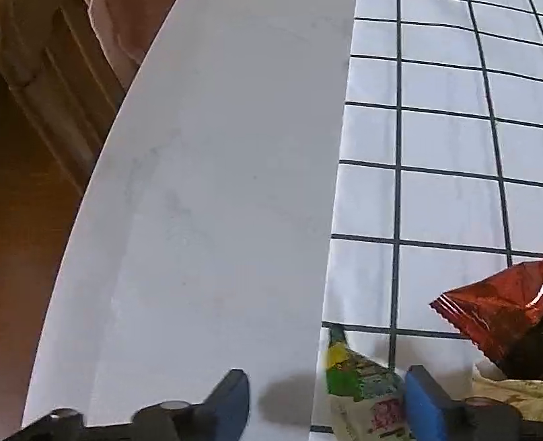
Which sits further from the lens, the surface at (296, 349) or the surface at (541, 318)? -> the surface at (296, 349)
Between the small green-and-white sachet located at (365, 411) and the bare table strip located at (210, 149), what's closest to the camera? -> the small green-and-white sachet
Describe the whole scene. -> A pale tabletop with a curved edge is partly covered by a white cloth with a dark grid pattern. A shiny red wrapper and a small packet with green and yellow on it lie towards the lower right, near the dark gripper tips at the bottom. Brown wooden surfaces are visible beyond the table at the left.
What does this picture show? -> A close view of a pale table partly covered by a grid-patterned cloth, with a few colourful packets on it and dark gripper tips at the bottom edge.
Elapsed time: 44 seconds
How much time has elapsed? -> 44 seconds
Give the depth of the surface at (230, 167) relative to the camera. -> about 23.1 cm
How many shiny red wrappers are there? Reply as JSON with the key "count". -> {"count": 1}
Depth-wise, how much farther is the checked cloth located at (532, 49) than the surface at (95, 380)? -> about 8.3 cm
